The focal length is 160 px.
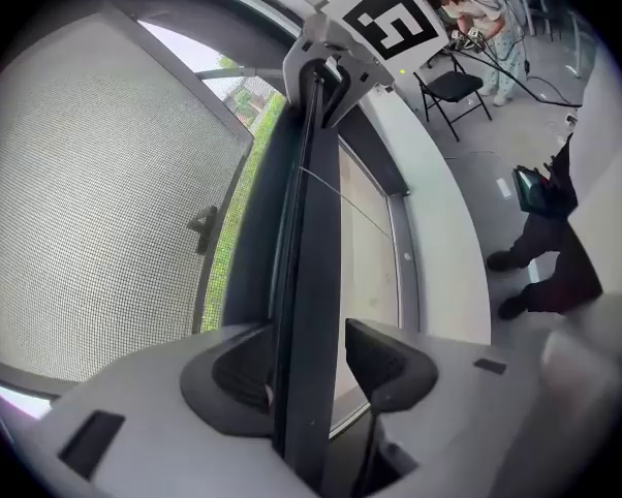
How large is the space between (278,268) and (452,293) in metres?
0.729

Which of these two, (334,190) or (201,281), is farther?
(201,281)

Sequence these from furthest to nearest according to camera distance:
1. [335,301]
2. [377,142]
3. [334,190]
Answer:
[377,142] → [334,190] → [335,301]

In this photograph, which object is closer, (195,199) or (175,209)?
(175,209)

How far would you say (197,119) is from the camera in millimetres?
324

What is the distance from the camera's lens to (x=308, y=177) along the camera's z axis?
13.5cm

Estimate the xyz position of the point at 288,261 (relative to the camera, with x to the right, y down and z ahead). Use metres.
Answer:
(-0.016, 0.009, 0.110)

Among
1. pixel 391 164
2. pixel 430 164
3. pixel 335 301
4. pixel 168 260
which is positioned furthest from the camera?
pixel 430 164

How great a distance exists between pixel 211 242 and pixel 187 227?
0.070 m

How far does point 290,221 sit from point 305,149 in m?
0.081

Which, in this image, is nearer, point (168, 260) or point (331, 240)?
point (331, 240)

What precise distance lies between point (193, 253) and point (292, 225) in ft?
1.123

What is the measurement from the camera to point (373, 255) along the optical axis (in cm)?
67.0

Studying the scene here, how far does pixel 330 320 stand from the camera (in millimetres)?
132

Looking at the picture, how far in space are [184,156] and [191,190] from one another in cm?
10.0

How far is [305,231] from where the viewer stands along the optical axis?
12.2 centimetres

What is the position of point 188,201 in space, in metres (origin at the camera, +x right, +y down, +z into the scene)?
(-0.308, -0.117, 0.325)

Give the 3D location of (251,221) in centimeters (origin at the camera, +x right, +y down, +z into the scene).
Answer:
(-4.3, -2.0, 10.7)

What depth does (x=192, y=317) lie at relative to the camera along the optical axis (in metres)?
0.295

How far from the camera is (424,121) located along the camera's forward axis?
4.211ft

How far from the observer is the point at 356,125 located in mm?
449

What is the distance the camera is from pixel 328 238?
14.3cm

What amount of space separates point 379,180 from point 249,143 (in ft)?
1.962
